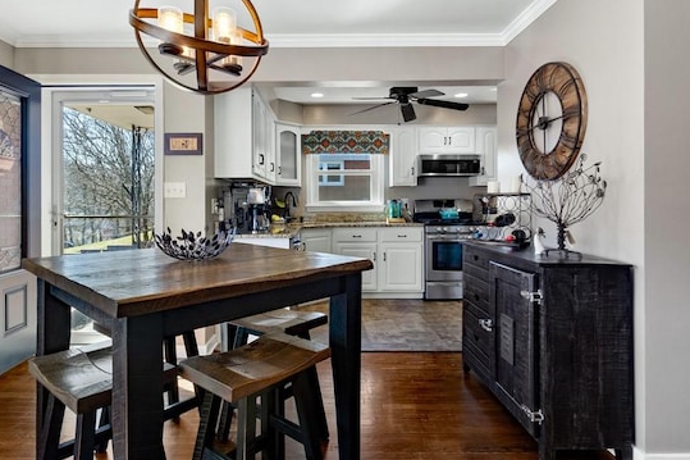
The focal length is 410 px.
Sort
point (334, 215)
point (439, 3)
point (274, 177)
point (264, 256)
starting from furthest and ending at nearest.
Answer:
point (334, 215)
point (274, 177)
point (439, 3)
point (264, 256)

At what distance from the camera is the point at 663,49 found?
179cm

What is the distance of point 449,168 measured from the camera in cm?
524

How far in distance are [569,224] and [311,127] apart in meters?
3.70

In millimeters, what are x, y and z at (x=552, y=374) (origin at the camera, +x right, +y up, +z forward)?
(916, -639, 1885)

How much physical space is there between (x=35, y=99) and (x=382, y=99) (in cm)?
313

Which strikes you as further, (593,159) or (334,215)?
(334,215)

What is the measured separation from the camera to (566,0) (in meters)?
2.35

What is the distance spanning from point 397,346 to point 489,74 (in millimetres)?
2239

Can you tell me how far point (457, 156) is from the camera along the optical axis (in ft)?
17.4

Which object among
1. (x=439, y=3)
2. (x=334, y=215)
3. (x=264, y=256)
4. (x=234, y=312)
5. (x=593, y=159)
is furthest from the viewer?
(x=334, y=215)

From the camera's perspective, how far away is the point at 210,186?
3.27 m

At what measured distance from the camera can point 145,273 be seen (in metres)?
1.30

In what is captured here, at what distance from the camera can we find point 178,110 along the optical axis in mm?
3037

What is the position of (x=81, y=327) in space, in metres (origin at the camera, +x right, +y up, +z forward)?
(-2.26, -0.83, 3.40)

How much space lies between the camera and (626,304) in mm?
1884

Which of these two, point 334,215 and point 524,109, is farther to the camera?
point 334,215

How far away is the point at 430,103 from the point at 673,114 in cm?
238

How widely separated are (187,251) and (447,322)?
3.07 meters

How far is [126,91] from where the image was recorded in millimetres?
3137

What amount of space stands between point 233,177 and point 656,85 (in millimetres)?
2870

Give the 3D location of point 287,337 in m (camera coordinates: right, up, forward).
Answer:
(-0.23, -0.42, 1.58)

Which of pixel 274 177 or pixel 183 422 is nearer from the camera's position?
pixel 183 422
